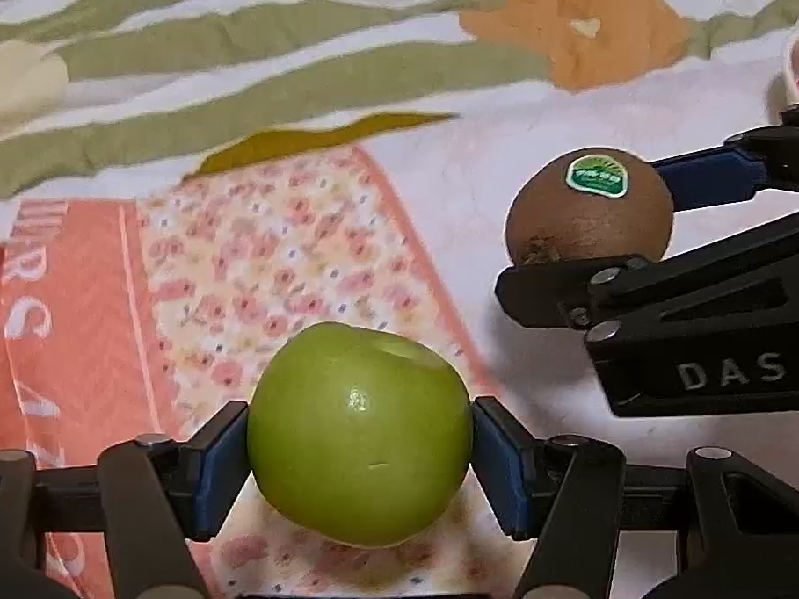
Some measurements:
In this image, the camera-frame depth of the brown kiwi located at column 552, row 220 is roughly 18 centimetres.
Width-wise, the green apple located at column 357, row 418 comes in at 5 centimetres.
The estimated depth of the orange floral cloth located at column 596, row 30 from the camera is 67 centimetres.
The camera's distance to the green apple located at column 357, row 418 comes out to 12 centimetres.
